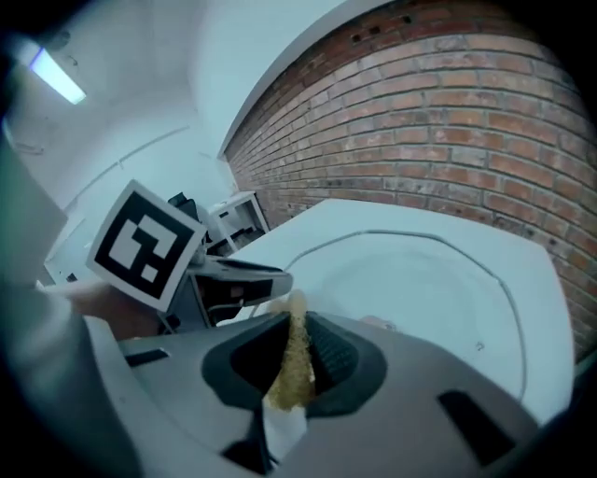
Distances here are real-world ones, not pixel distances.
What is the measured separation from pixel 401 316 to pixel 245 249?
41.6cm

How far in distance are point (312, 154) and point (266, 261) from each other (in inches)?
25.50

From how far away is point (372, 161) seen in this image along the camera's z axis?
482mm

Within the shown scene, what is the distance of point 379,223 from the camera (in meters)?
0.355

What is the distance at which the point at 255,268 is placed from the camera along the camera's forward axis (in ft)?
0.490

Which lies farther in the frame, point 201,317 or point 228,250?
point 228,250

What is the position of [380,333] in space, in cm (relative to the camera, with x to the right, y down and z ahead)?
(4.6, 5.3, 6.6)

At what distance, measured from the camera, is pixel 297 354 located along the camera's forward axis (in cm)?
9.4

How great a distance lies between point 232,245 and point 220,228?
27.1 cm

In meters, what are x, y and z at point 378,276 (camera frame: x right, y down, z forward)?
(0.136, 0.060, 0.221)

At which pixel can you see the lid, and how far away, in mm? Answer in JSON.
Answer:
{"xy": [420, 279], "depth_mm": 186}

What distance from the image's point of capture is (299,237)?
404 millimetres

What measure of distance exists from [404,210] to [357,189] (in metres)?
0.280

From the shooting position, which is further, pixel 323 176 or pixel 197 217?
pixel 197 217

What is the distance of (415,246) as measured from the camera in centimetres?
24.6

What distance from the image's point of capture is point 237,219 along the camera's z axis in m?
2.426

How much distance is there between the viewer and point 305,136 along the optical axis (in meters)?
0.657

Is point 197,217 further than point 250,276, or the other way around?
point 197,217
